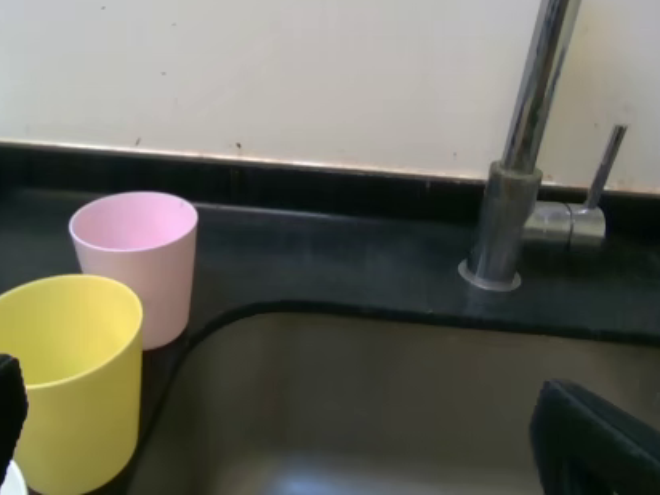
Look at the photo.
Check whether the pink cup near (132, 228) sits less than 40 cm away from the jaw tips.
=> Yes.
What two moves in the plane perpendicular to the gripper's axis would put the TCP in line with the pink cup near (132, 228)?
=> Left 10.1 cm, then down 9.7 cm.
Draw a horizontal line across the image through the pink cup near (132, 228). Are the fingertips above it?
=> No.
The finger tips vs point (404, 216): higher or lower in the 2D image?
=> Lower.
